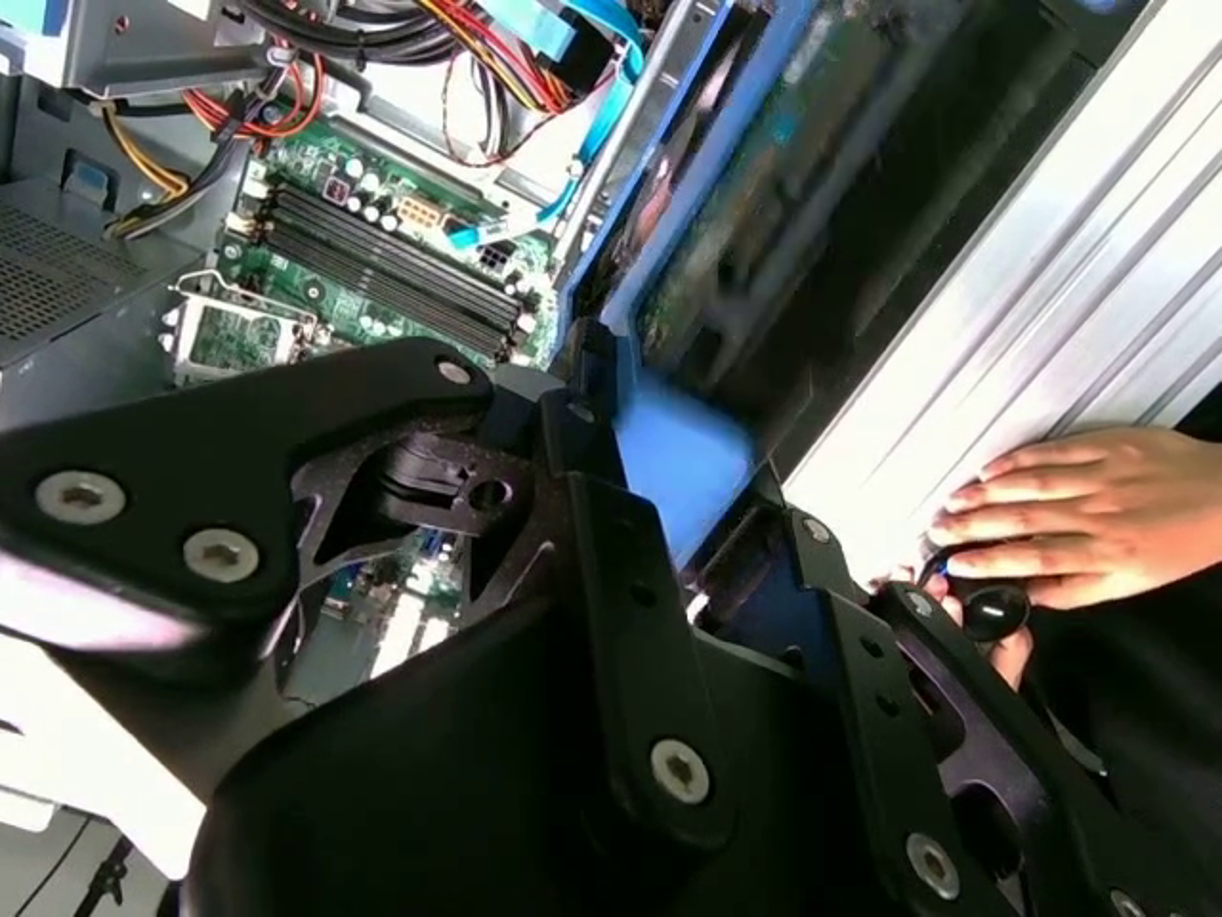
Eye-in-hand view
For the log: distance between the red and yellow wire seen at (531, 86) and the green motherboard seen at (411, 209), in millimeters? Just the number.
92
